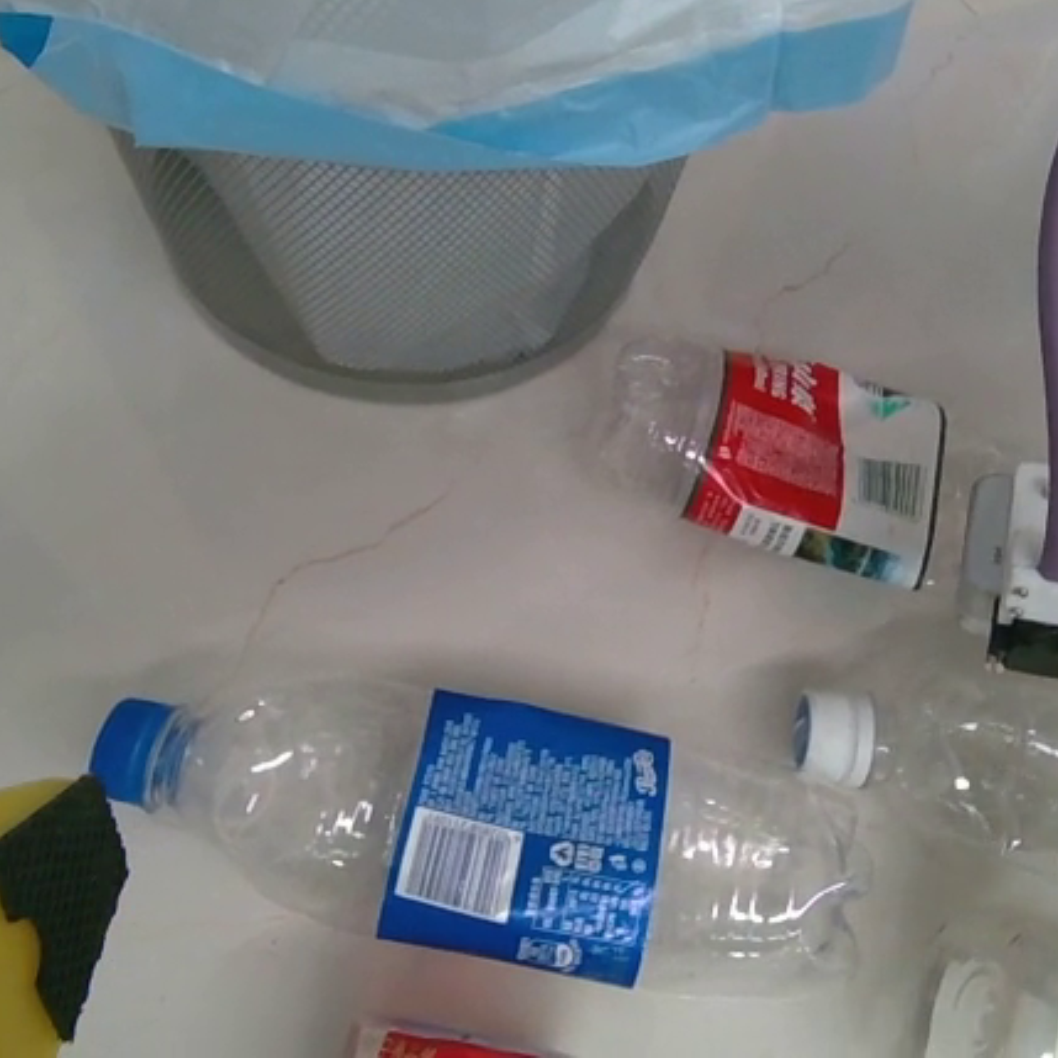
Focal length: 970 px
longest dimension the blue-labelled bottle roughly 0.232 metres
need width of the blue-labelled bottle roughly 0.069 metres
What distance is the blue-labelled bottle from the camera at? roughly 0.280 metres
